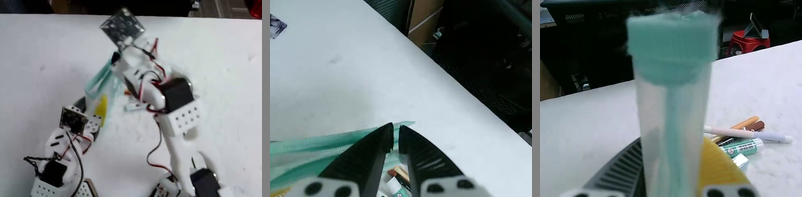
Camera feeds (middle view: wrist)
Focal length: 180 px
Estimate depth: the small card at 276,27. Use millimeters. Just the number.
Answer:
401
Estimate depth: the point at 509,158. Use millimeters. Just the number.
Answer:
403
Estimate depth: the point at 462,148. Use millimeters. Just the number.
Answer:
385
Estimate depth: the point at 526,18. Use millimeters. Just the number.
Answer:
353
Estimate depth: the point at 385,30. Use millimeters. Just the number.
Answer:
481
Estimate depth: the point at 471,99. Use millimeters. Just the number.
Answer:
451
